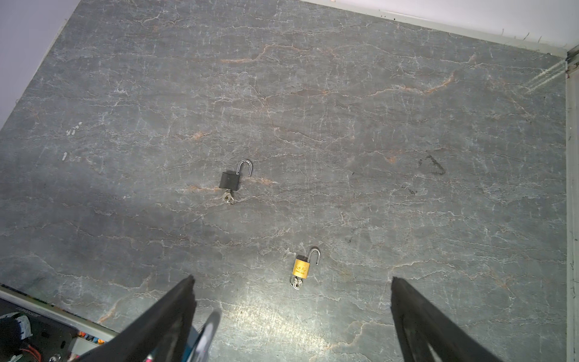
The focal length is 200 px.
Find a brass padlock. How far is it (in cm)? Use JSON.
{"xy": [300, 265], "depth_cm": 33.9}
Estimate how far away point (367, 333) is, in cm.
32.4
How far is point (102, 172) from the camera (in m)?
0.40
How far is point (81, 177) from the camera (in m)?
0.40
